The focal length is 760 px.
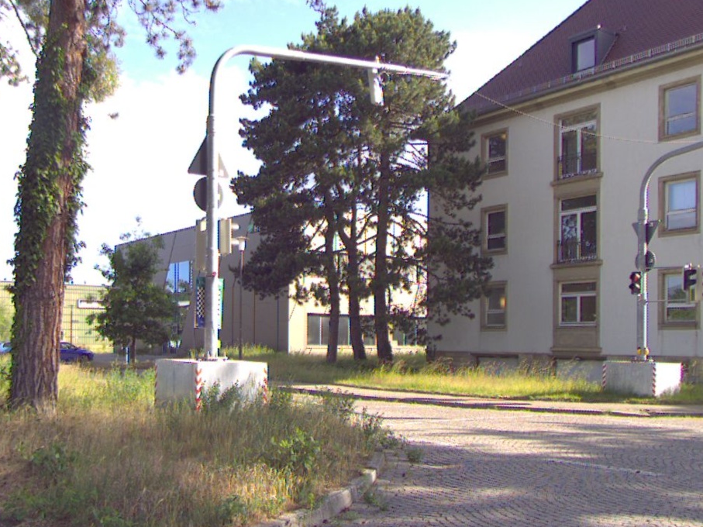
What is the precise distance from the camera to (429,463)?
9554mm

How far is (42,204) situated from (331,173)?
75.4 ft

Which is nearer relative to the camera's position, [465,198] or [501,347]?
[465,198]

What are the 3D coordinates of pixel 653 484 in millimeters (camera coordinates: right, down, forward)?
(3088, 2229, 8453)

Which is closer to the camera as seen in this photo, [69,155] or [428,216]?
[69,155]

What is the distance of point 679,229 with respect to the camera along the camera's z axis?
1249 inches

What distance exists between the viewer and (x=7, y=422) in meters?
9.28

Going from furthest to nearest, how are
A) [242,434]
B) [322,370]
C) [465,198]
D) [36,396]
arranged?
[465,198] → [322,370] → [36,396] → [242,434]

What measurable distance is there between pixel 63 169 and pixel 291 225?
104ft

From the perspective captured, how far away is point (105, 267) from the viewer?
40116 millimetres

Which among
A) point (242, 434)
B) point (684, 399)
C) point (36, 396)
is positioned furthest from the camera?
point (684, 399)

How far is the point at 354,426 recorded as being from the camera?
10126 mm

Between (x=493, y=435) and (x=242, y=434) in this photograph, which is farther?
(x=493, y=435)

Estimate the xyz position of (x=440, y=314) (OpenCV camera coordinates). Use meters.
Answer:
(3.58, 2.07, 32.80)

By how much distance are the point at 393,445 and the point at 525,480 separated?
256 centimetres

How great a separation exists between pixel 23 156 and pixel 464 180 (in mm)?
26678

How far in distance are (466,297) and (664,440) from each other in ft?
88.2

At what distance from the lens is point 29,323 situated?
1016cm

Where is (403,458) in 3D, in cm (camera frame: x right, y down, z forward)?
(64, 236, 969)

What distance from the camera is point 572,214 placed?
3522 cm

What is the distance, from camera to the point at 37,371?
1018 centimetres

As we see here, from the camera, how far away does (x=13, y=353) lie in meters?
10.1

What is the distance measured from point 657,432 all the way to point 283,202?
2206cm
